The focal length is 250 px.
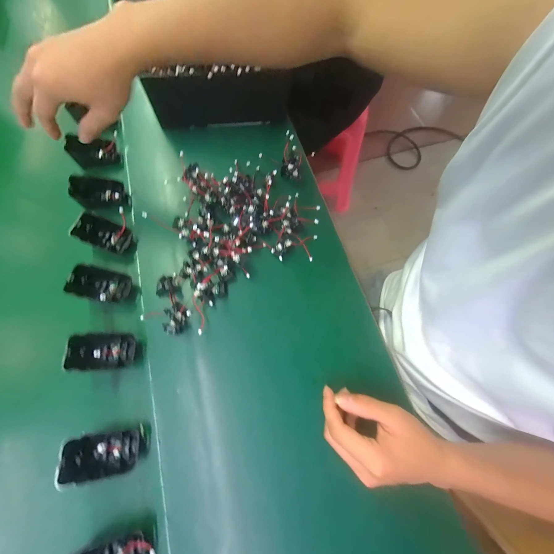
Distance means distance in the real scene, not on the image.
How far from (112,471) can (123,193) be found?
37.8 centimetres

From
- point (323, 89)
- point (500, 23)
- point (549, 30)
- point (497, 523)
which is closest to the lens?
point (549, 30)

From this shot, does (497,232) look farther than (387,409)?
No

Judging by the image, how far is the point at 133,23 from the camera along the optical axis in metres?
0.231

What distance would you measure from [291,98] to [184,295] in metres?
0.773

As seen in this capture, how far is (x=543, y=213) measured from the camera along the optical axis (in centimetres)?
18.1

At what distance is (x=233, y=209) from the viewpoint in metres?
0.375

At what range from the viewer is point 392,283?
469 mm

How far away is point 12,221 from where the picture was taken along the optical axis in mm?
674

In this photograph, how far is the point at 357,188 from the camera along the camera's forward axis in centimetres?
129.2

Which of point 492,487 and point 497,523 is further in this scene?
point 497,523

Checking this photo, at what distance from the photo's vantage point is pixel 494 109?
7.12 inches

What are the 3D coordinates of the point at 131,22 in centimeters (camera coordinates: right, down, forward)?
(-13.6, -23.7, 23.0)

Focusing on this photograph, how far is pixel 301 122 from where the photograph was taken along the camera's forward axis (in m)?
0.901

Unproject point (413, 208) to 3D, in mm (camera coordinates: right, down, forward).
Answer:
(643, -321, 1159)

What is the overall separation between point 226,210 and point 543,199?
336mm

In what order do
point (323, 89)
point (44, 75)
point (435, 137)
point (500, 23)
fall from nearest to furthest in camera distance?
point (500, 23), point (44, 75), point (323, 89), point (435, 137)

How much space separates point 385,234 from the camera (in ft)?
3.862

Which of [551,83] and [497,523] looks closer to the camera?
[551,83]

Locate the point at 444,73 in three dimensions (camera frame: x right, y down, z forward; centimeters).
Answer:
(16.4, -20.0, 24.2)

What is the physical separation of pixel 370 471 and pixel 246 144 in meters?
0.516

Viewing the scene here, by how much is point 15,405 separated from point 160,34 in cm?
82.1

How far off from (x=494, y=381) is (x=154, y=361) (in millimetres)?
400
